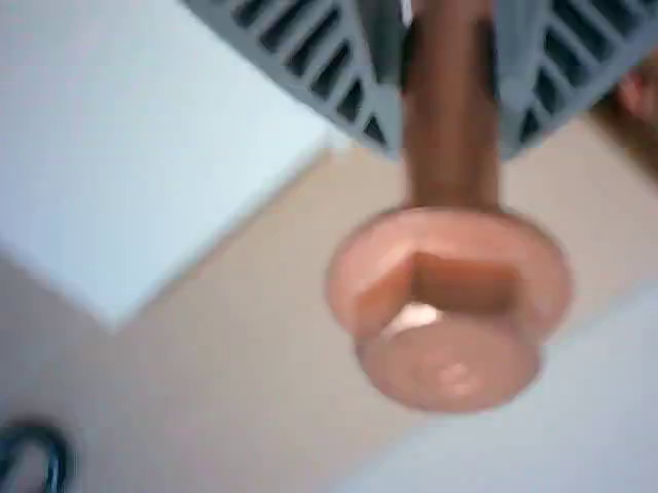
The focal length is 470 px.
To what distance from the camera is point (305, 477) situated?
0.311 m

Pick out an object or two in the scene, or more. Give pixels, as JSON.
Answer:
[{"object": "copper bolt", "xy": [449, 293]}, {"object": "scissors", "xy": [32, 456]}]
